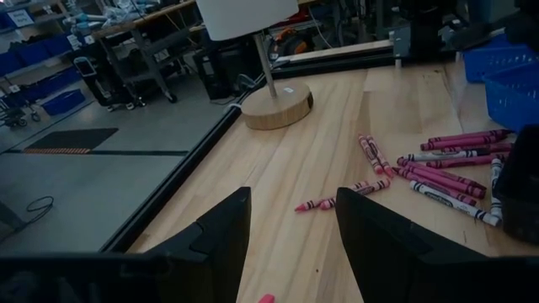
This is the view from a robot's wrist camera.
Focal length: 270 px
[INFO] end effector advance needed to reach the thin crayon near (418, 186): 6.7 in
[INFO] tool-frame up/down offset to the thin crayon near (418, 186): Down by 3.1 in
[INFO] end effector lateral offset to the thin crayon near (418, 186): Right by 5.9 in
